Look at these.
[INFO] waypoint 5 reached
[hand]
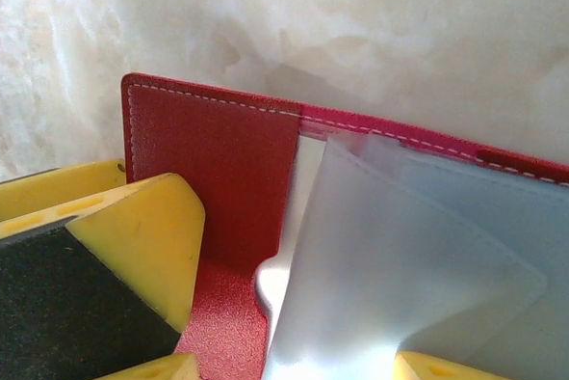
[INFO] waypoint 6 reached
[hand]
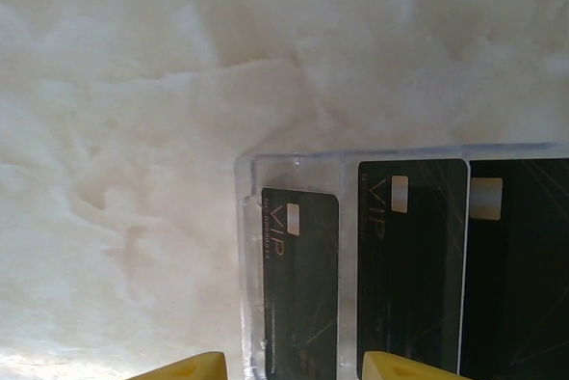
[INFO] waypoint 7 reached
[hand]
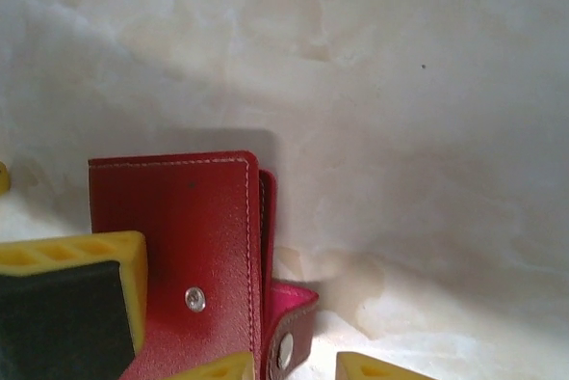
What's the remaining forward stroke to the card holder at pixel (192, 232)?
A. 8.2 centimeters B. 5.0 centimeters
B. 5.0 centimeters
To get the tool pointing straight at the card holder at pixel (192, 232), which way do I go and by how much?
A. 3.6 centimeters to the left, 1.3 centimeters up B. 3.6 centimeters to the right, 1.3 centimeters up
A. 3.6 centimeters to the left, 1.3 centimeters up
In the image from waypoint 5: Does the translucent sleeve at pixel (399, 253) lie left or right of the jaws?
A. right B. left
A. right
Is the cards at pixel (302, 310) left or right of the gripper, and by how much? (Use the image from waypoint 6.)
0.3 centimeters to the right.
